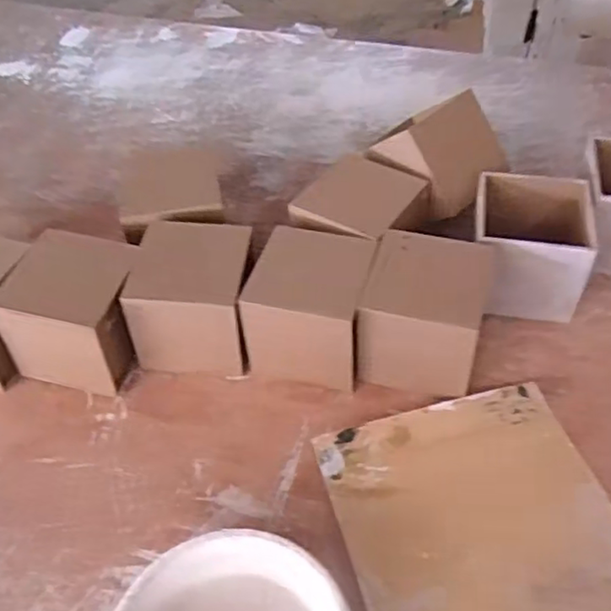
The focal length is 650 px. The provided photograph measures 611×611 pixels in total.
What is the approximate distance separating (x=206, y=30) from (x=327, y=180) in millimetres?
617

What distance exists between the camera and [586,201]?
2.225ft

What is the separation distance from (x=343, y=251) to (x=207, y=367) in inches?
7.36

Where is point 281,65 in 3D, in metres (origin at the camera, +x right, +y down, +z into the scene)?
(-0.040, -0.404, 1.091)

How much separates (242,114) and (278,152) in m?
0.093

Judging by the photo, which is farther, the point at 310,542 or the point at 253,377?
the point at 253,377

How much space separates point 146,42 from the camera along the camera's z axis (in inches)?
46.10

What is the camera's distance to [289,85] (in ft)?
3.449

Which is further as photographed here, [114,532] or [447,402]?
[447,402]

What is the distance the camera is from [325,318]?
593 mm

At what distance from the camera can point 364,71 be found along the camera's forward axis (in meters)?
1.063

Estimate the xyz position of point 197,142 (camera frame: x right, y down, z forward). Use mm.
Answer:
(-160, -243, 964)

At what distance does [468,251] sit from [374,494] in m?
0.246

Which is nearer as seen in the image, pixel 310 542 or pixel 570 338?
pixel 310 542

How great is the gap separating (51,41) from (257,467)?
958 millimetres

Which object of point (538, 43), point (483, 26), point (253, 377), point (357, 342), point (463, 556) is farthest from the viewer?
point (483, 26)

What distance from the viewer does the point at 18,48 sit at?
1.166 meters

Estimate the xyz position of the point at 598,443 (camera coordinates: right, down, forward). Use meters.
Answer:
(0.274, 0.129, 0.605)

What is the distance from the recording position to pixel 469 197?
0.728m

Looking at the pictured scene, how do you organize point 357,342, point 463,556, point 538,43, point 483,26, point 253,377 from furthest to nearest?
point 483,26 → point 538,43 → point 253,377 → point 357,342 → point 463,556

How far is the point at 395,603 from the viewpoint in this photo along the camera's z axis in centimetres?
50.9

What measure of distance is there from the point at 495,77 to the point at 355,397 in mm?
680

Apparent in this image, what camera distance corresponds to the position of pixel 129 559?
544 mm
